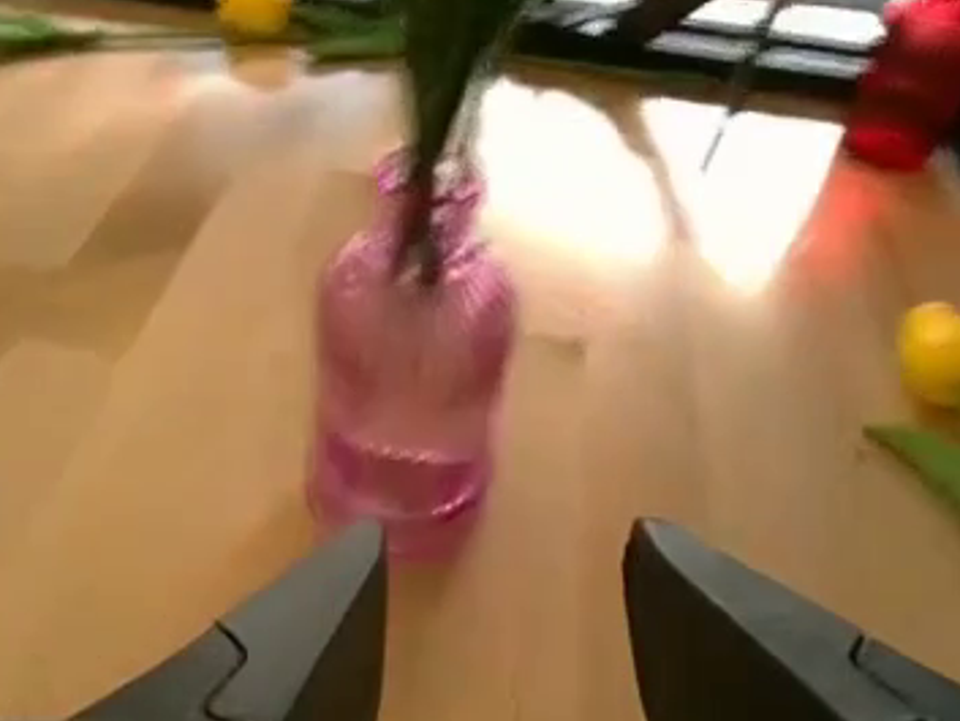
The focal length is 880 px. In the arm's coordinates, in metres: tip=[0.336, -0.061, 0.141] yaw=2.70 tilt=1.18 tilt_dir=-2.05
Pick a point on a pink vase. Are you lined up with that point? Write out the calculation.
Pink vase: pixel (414, 341)
Going straight down, the gripper lands: below the image
Gap right in the image ≈ -0.002 m
Gap up in the image ≈ 0.131 m
Image right, in the arm's axes = (cos(yaw), sin(yaw)) = (cos(2.70), sin(2.70)) = (-0.904, 0.427)
Image up, in the arm's axes = (-sin(yaw), cos(yaw)) = (-0.427, -0.904)
Move = gap right * image right + gap up * image up = -0.002 * (-0.904, 0.427) + 0.131 * (-0.427, -0.904) = (-0.054, -0.119) m
Target = tip + move = (0.336, -0.061) + (-0.054, -0.119) = (0.282, -0.180) m
Distance to move = sqrt((-0.054)^2 + (-0.119)^2) = 0.131 m
Lined up (within 0.02 m)? 0.131 >= 0.02, so no
